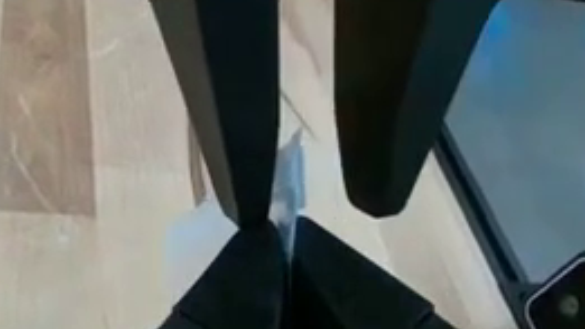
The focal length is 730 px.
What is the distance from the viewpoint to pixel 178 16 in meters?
0.098

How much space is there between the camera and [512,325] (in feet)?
1.096

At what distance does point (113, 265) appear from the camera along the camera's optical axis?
277 millimetres

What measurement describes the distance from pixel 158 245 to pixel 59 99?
9.0 centimetres

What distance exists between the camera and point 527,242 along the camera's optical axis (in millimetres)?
1558

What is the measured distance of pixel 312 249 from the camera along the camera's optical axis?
0.302 ft

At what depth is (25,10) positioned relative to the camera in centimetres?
36.3

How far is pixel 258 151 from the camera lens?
100 mm

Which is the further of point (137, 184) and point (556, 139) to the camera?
point (556, 139)

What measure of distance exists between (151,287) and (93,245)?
29 mm

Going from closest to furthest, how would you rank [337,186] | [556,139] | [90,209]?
[90,209], [337,186], [556,139]

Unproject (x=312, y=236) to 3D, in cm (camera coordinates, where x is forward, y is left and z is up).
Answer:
(9.7, -0.2, -0.9)

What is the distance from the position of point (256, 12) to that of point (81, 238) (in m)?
0.209

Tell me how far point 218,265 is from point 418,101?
3.8cm

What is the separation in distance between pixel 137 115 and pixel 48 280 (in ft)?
0.342

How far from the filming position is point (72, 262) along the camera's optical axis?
27.1 cm

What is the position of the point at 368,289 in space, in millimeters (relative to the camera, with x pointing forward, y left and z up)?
(81, -8, -13)

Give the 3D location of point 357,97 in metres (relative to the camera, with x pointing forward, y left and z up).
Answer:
(0.111, -0.009, 0.010)

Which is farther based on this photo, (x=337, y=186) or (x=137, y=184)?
(x=337, y=186)

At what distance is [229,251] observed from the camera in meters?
0.091

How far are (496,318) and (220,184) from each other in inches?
10.12

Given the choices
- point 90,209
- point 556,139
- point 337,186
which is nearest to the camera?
point 90,209
